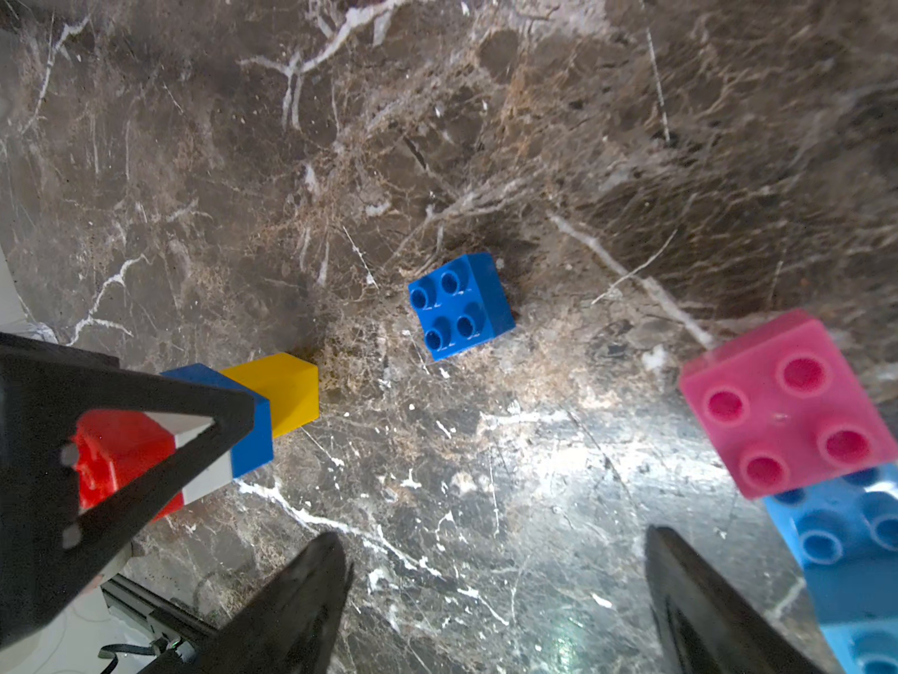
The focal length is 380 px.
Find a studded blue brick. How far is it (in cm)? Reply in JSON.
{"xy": [458, 298], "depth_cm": 14.4}
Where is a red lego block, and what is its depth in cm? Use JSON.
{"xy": [787, 415], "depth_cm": 8.6}
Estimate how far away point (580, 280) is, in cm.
14.1
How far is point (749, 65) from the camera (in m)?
0.106
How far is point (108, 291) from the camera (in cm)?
34.2
